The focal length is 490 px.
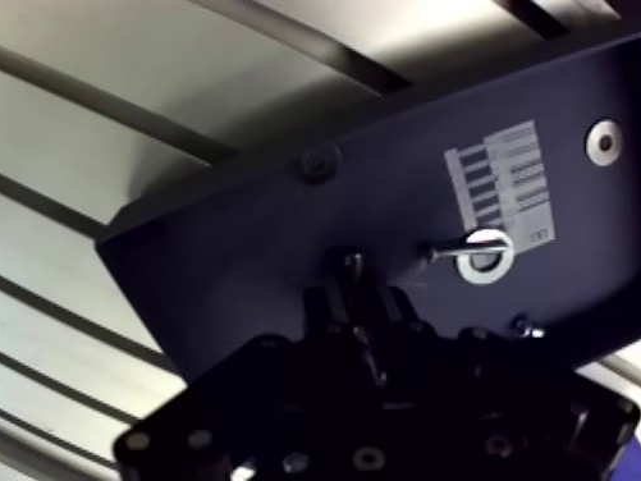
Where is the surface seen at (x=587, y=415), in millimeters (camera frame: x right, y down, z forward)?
(67, 42, 102)

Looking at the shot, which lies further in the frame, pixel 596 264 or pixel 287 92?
pixel 596 264

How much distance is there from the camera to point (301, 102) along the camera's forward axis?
0.527ft

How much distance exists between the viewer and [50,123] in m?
0.158

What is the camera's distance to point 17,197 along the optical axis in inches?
6.82

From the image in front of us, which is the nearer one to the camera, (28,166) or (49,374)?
(28,166)

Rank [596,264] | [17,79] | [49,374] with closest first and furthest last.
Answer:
[17,79]
[596,264]
[49,374]

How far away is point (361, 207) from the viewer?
172 mm

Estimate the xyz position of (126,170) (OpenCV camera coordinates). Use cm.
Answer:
(-7.1, -2.6, 16.9)

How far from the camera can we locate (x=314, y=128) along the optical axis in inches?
6.10

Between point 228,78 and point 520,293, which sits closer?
point 228,78

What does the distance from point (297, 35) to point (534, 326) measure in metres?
0.152

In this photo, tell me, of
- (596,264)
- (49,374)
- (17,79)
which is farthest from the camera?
(49,374)

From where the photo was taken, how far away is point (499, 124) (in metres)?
0.160

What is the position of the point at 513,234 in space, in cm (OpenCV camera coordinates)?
(7.5, -0.2, 17.9)

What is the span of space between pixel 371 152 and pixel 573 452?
4.39 inches

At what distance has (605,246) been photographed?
183 millimetres

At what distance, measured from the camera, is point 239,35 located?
0.149 m

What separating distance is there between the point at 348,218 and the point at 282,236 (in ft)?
0.081

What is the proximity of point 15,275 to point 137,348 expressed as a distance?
6.6 centimetres

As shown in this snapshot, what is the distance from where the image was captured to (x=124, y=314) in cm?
19.7

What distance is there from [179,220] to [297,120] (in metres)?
0.055

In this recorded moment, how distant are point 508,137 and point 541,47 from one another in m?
0.035
